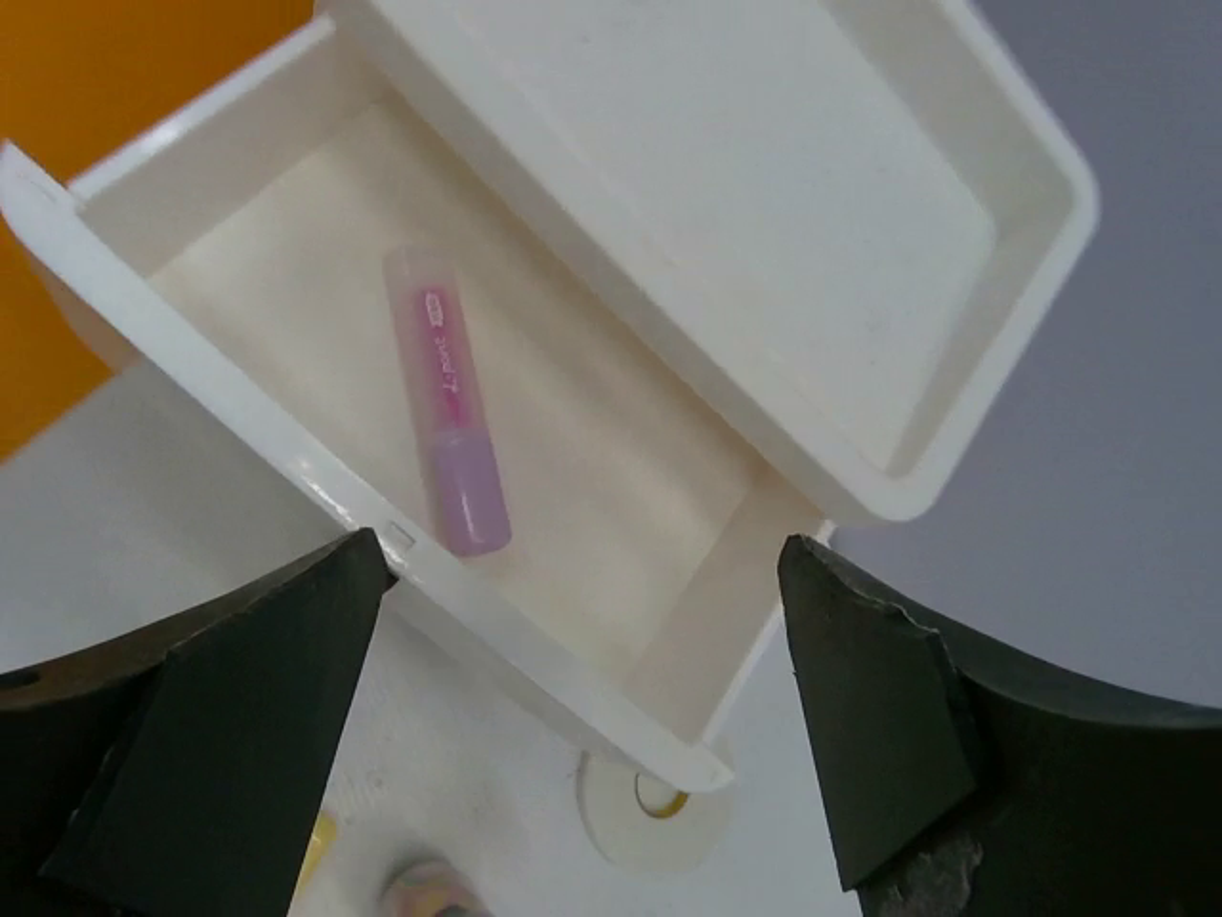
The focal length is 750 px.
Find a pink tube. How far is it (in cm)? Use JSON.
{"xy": [430, 333], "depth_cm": 27.5}
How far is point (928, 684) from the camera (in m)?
0.083
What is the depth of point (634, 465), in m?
0.320
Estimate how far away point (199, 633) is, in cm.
9.2
